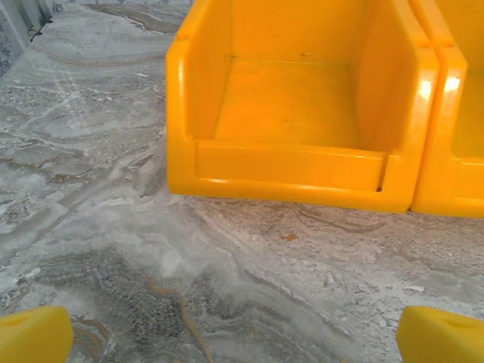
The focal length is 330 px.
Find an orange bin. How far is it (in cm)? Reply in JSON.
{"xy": [300, 98], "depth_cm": 25.1}
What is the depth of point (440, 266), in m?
0.169
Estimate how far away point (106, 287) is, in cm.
16.7
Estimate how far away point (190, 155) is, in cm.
16.3
